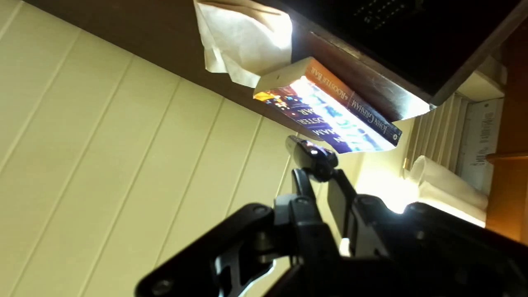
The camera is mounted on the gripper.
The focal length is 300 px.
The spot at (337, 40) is 0.0 cm above the shelf.
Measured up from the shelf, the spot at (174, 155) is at 13.1 cm.
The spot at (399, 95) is 0.0 cm above the shelf.
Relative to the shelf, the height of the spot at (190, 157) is 12.4 cm.
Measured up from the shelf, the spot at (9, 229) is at 31.0 cm.
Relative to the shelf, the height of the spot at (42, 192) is 25.0 cm.
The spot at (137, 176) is 18.5 cm above the shelf.
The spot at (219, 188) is 15.7 cm above the shelf.
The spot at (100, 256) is 31.7 cm above the shelf.
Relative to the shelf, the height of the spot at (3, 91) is 13.5 cm.
